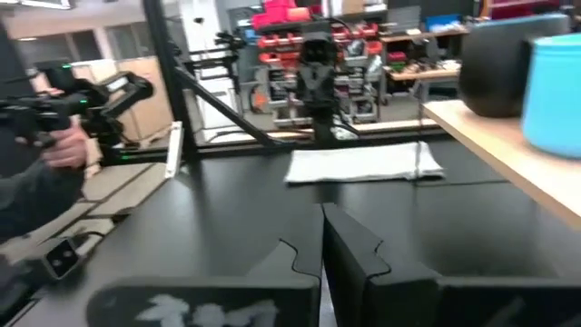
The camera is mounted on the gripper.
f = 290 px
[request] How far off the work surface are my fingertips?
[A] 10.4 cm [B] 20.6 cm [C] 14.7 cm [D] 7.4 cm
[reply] [B] 20.6 cm
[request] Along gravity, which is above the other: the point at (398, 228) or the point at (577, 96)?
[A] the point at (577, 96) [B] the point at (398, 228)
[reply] [A] the point at (577, 96)
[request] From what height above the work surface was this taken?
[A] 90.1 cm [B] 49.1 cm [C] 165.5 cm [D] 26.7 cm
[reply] [D] 26.7 cm
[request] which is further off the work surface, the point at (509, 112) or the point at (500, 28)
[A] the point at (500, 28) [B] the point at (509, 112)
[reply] [A] the point at (500, 28)
